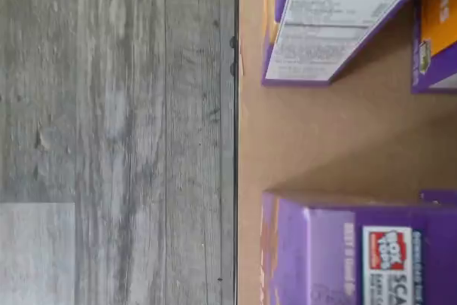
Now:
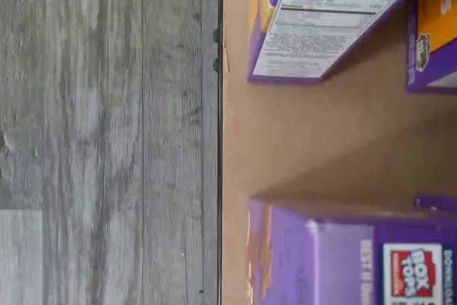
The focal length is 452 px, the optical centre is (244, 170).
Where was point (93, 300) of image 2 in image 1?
[121, 285]
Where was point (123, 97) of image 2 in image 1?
[147, 99]
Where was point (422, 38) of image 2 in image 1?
[424, 43]
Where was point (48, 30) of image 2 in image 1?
[80, 38]
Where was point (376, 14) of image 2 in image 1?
[369, 28]
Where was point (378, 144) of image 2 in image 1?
[384, 142]
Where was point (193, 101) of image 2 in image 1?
[212, 102]
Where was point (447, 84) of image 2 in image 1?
[449, 86]
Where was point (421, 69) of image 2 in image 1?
[424, 72]
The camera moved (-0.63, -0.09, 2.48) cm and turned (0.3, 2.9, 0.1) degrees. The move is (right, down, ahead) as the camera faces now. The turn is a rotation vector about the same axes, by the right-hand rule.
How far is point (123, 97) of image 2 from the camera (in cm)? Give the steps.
In image 1: (147, 99)
Lens distortion: small
With the camera's turn undone = (147, 99) rotated by (-0.3, -2.9, -0.1) degrees = (123, 101)
Shift in y = 101 - 97 = 4 px, too small to triangulate
Depth ≈ 36.2 cm
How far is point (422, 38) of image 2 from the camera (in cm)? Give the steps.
In image 1: (424, 43)
Lens distortion: small
With the camera's turn undone = (424, 43) rotated by (-0.3, -2.9, -0.1) degrees = (398, 48)
Shift in x = 398 - 422 = -24 px
Pixels from centre = 398 - 244 = 154 px
Depth = (focal length × move right - pixels from centre × move ahead) / shift = (452 × (-0.63) - 154 × 2.48) / (-24) = (-284.76 - 381.92) / (-24) = -666.68 / (-24) = 27.8 cm
